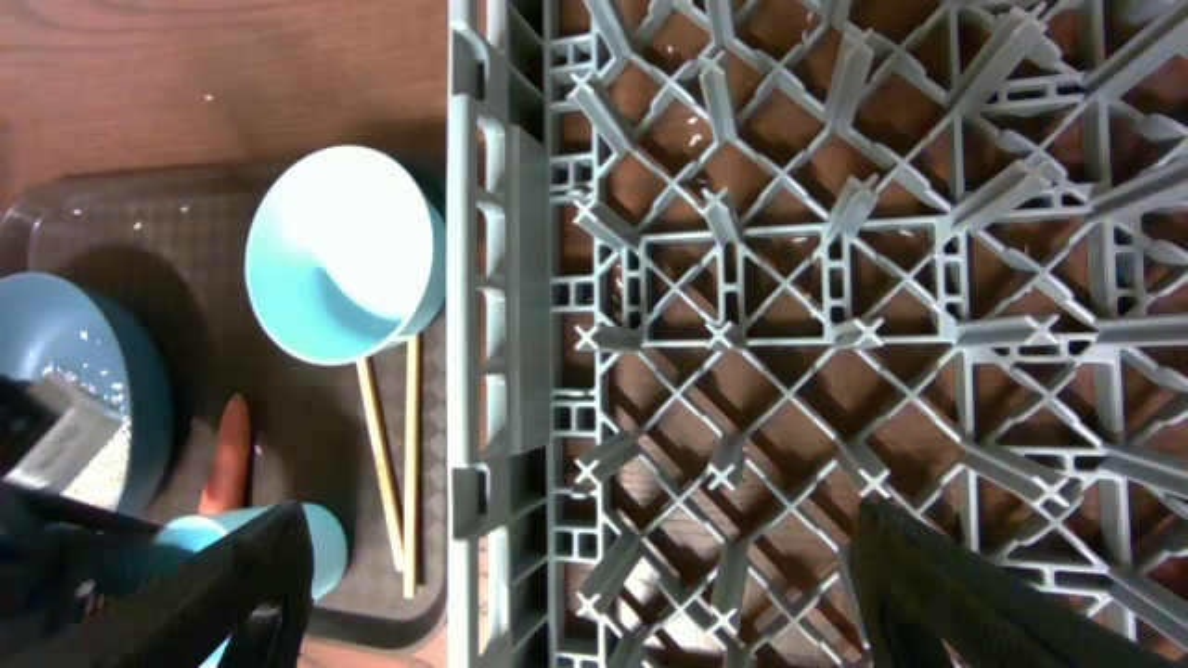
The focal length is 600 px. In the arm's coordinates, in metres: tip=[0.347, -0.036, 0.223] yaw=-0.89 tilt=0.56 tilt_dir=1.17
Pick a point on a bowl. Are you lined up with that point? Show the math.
Bowl: at (344, 262)
Where the gripper would land: (714, 426)
Offset right in the picture ≈ -0.224 m
Offset up in the picture ≈ 0.093 m
Picture right, in the arm's axes = (cos(yaw), sin(yaw)) = (cos(-0.89), sin(-0.89)) = (0.629, -0.777)
Picture up, in the arm's axes = (-sin(yaw), cos(yaw)) = (0.777, 0.629)
Move = offset right * picture right + offset up * picture up = -0.224 * (0.629, -0.777) + 0.093 * (0.777, 0.629) = (-0.069, 0.233) m
New position = tip + move = (0.347, -0.036) + (-0.069, 0.233) = (0.278, 0.197) m
Distance to move = sqrt((-0.069)^2 + 0.233^2) = 0.243 m
Lined up (within 0.02 m)? 0.243 >= 0.02, so no
